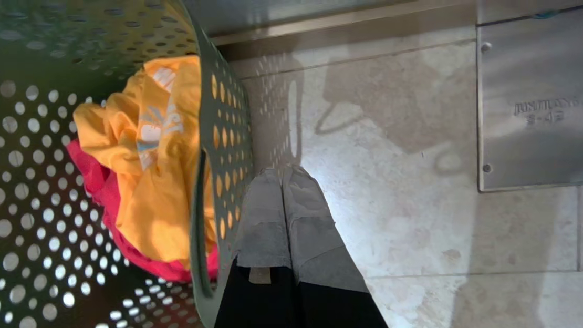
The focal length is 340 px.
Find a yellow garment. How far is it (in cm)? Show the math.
Position in the image: (147, 121)
Endpoints: (133, 245), (138, 72)
Span in pixels = sqrt((138 - 133)**2 + (245 - 72)**2) = 173 px
Real span ~ 23.2 cm
Depth = focal length * real span / span in pixels = 340 * 23.2 / 173 = 45.6 cm
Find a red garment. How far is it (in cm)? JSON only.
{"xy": [100, 182], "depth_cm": 45.8}
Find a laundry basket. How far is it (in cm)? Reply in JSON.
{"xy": [44, 304], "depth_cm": 41.8}
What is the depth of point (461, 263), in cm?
50.9
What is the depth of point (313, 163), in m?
0.533
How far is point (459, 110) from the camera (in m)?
0.477
